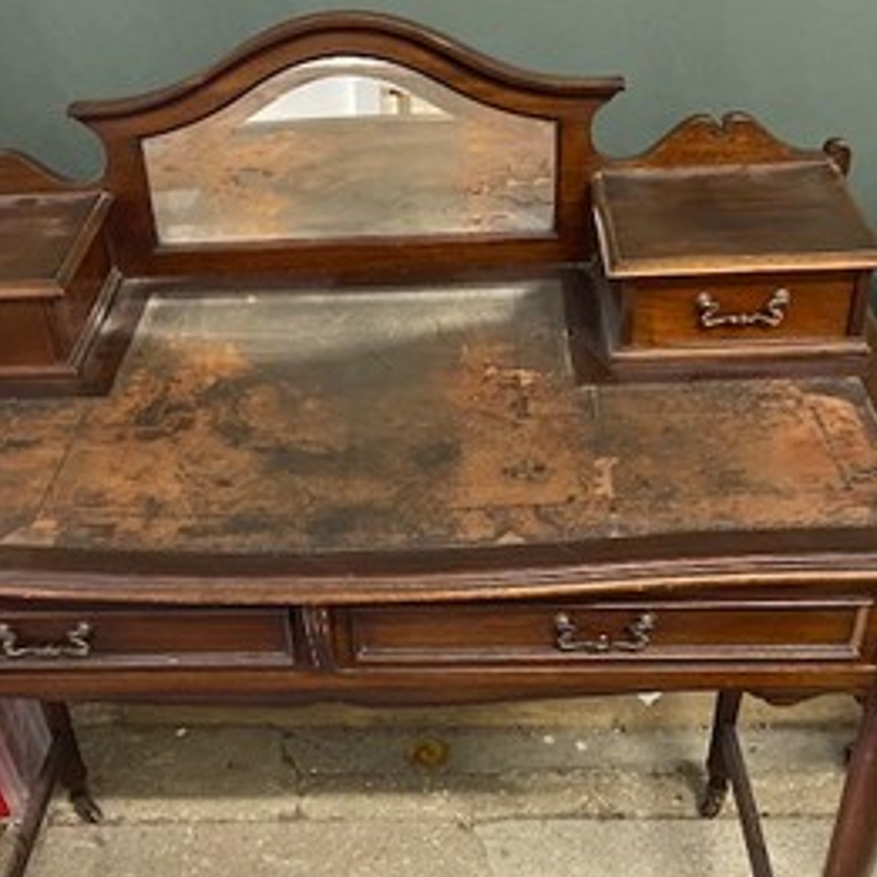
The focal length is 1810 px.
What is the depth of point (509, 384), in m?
1.448
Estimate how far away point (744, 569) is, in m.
1.260
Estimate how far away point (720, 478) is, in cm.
133.6
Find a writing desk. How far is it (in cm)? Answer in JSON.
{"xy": [374, 492], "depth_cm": 135.7}
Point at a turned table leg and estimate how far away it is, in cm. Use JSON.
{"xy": [861, 828], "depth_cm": 143.9}
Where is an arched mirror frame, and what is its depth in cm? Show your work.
Position in the image: (351, 250)
Opposite edges: (109, 162), (586, 142)
Apparent size = sqrt((586 - 109)^2 + (162 - 142)^2) = 477 px
Physical size: about 39.6 cm
Depth = focal length * physical size / apparent size = 1810 * 39.6 / 477 = 150.3 cm
